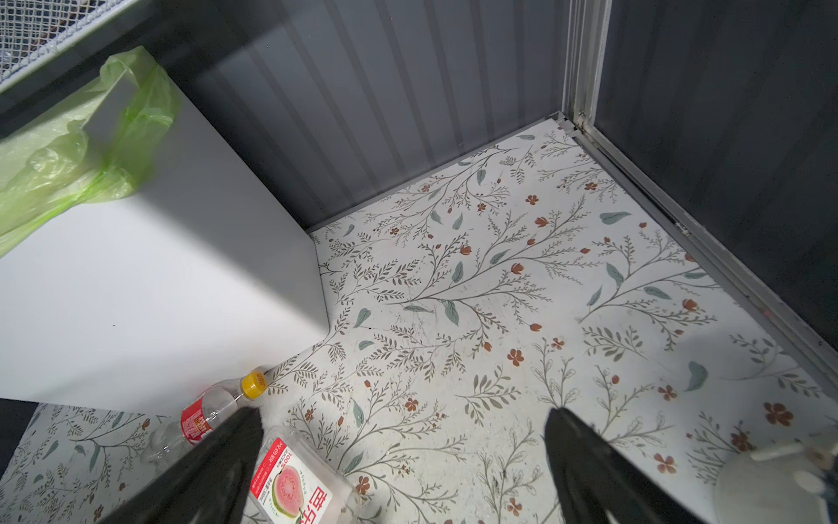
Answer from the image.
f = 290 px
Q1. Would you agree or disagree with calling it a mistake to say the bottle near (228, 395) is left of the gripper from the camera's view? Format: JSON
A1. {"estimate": "disagree"}

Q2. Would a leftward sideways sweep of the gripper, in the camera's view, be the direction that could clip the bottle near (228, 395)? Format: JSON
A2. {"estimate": "yes"}

